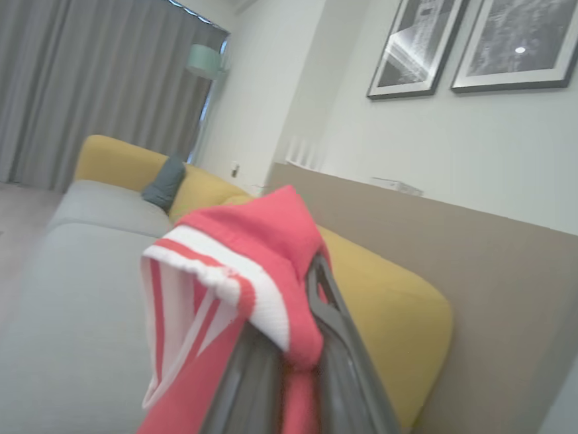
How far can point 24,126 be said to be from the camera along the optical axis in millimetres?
2834

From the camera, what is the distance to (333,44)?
6.334 feet

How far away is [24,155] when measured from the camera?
2.874 metres

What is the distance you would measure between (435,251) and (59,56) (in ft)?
11.329

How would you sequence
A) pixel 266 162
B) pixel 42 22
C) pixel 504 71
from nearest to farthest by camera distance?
pixel 504 71 → pixel 266 162 → pixel 42 22

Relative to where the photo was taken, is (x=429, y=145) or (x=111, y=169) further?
(x=111, y=169)

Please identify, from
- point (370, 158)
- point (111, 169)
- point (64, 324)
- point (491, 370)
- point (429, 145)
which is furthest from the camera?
point (111, 169)

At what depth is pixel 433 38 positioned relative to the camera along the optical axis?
4.737 ft

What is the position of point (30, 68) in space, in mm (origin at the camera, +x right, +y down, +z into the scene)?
(-2182, -1254, 2751)

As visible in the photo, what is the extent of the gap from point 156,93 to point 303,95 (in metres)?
2.040

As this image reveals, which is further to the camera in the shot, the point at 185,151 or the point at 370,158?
the point at 185,151

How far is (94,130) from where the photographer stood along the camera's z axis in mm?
3092

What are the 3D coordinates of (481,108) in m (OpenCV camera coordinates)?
(0.717, -0.404, 1.199)

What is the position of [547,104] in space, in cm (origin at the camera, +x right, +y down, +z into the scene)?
(82.2, -36.0, 100.5)

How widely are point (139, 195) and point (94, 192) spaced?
0.418 m

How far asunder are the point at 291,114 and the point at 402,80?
0.634 meters

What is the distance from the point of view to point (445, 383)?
784 millimetres

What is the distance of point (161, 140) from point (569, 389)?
355.3cm

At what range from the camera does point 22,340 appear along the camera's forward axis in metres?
0.584

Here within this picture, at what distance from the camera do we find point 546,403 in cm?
74.2

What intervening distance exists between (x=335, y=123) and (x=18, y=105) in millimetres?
2706

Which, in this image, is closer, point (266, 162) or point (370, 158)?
point (370, 158)

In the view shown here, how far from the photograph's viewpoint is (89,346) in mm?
600
